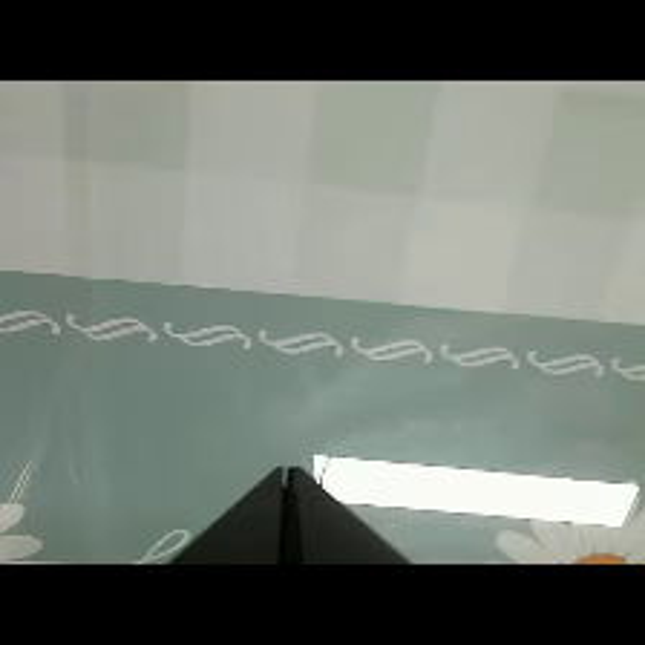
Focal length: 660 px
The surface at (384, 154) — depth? 23.7 centimetres.
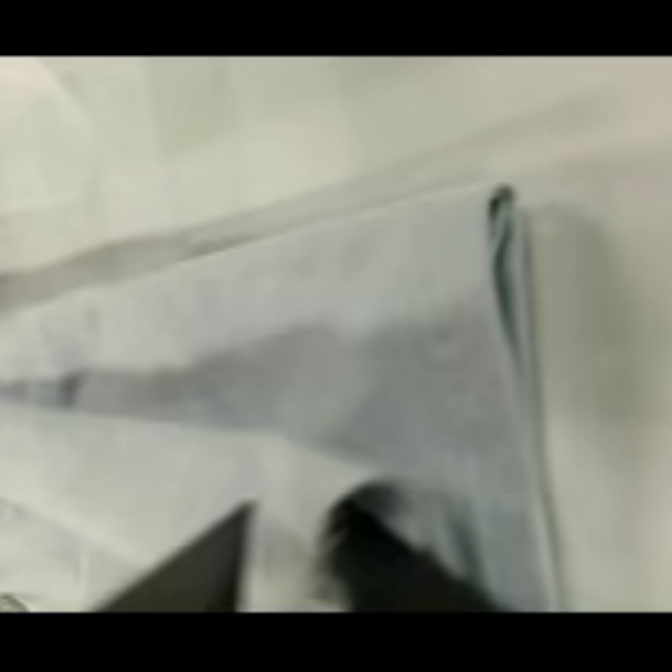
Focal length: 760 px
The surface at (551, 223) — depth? 17.0 centimetres.
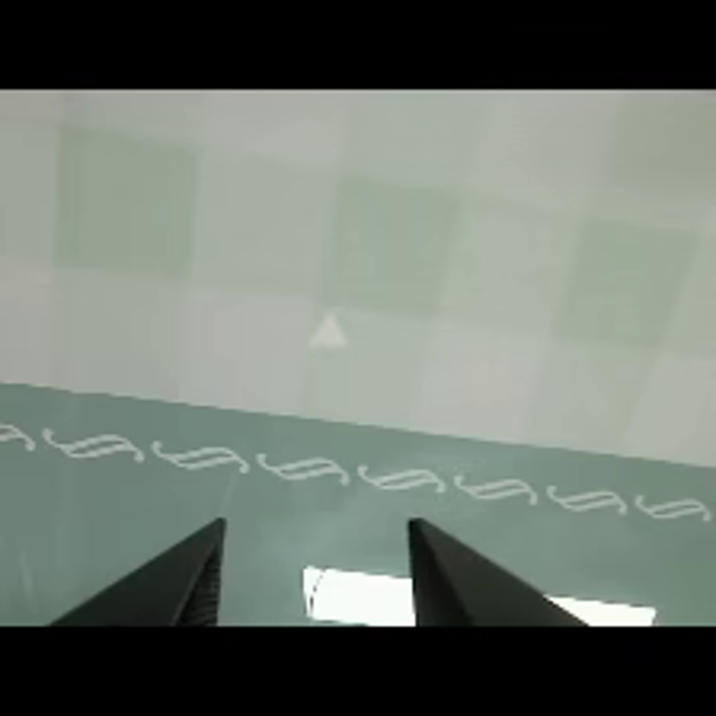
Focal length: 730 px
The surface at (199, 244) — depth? 23.5 centimetres.
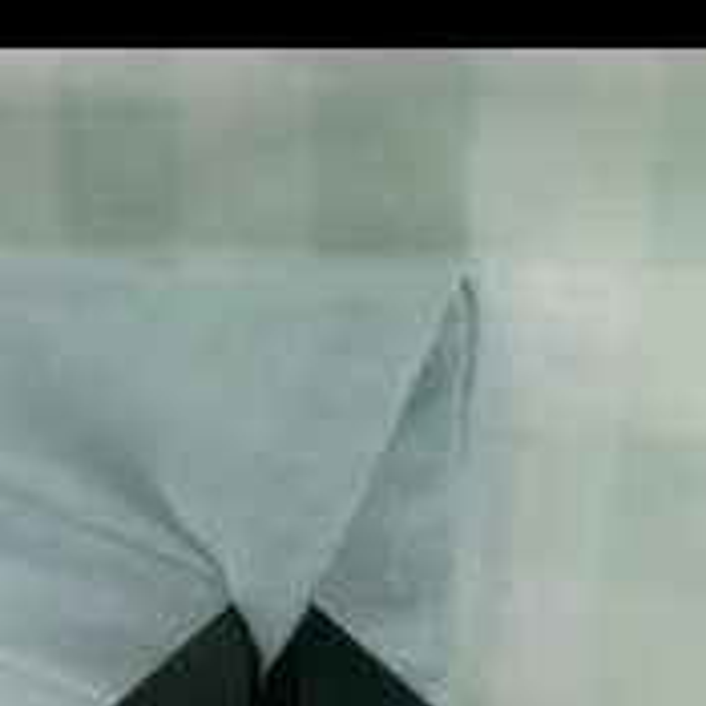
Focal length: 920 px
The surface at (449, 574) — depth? 25.0 centimetres.
